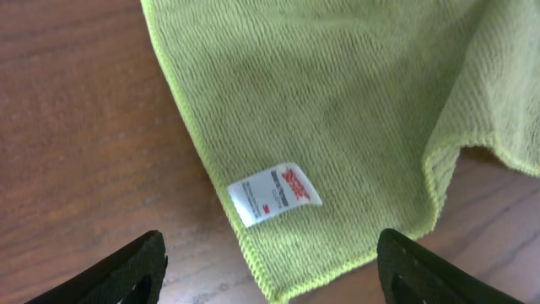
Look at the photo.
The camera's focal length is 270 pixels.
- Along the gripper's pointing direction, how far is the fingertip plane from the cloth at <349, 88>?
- 5.8 centimeters.
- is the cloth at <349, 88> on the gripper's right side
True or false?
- True.
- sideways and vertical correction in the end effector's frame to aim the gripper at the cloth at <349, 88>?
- 3.9 centimeters right / 4.4 centimeters up.
